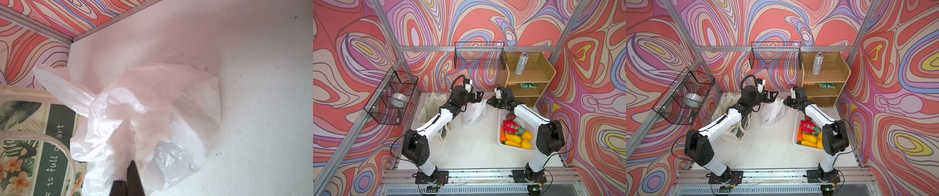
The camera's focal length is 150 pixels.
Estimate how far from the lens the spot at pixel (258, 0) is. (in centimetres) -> approximately 24.7 centimeters
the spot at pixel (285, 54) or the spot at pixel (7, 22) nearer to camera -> the spot at pixel (285, 54)
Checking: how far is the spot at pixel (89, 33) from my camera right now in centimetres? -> approximately 56.5 centimeters
